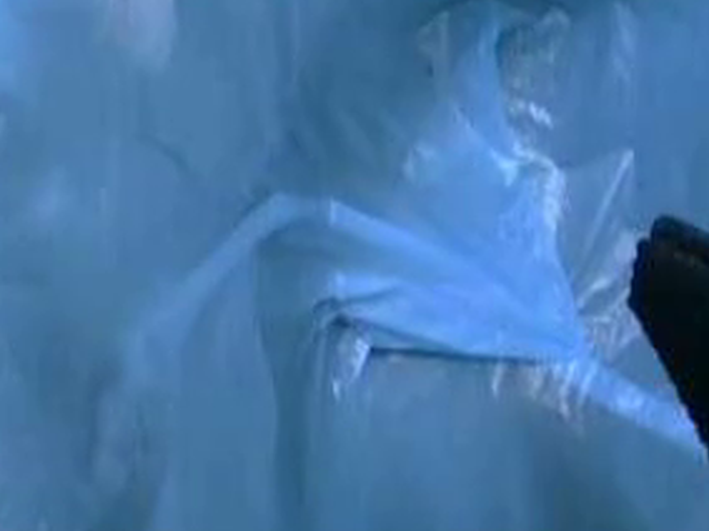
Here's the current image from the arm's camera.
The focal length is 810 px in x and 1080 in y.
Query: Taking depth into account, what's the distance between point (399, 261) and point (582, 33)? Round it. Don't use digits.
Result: Eight centimetres
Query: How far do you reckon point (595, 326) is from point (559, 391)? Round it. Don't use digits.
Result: Two centimetres
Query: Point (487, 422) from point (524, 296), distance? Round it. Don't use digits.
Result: Three centimetres
